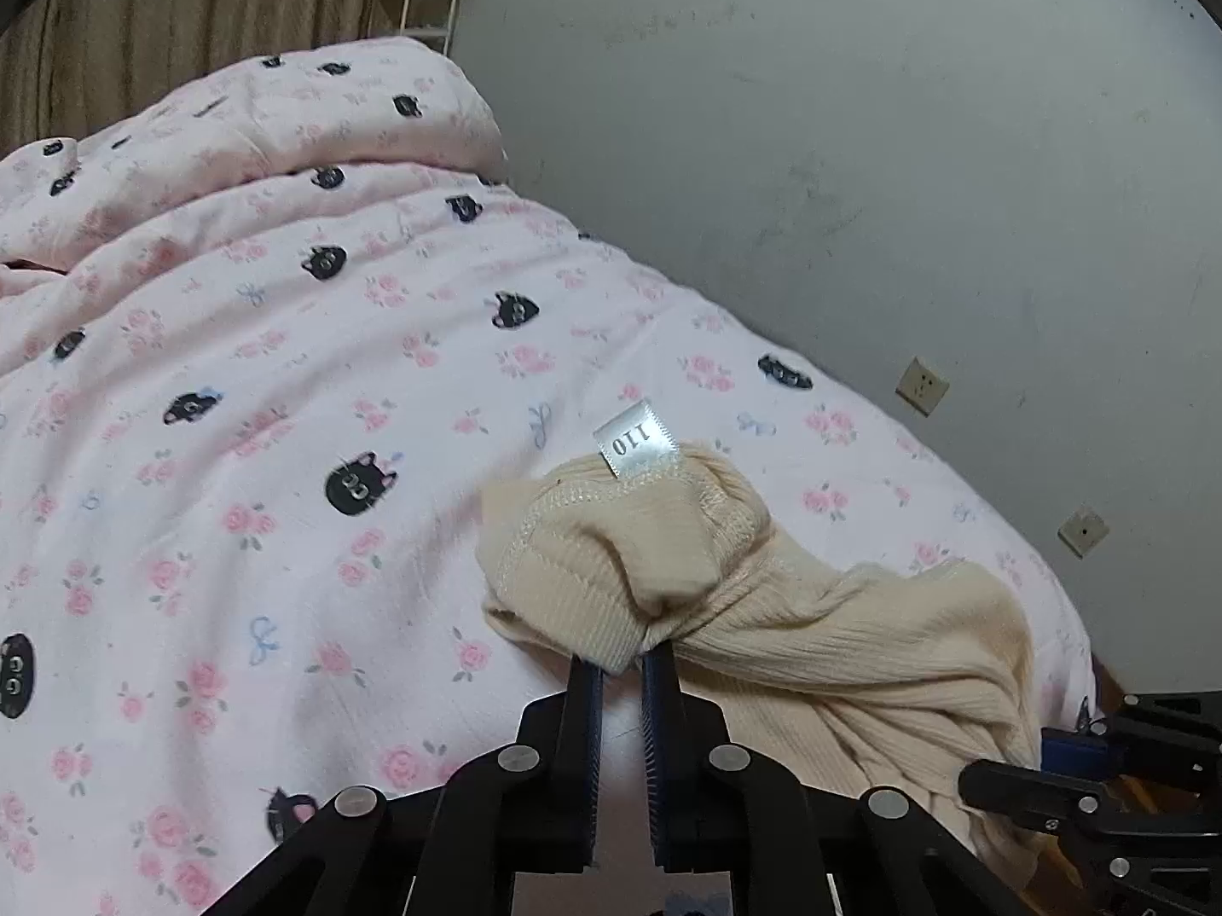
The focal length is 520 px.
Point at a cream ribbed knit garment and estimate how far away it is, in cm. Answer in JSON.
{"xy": [799, 630], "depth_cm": 12.3}
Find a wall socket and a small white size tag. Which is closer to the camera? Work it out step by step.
Wall socket: at (923, 387), depth ≈ 87.2 cm
Small white size tag: at (634, 443), depth ≈ 13.7 cm
Depths: 13.7 < 87.2
Closer: small white size tag
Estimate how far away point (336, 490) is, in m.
0.179
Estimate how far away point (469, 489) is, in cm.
18.6
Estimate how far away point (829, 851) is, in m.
0.062
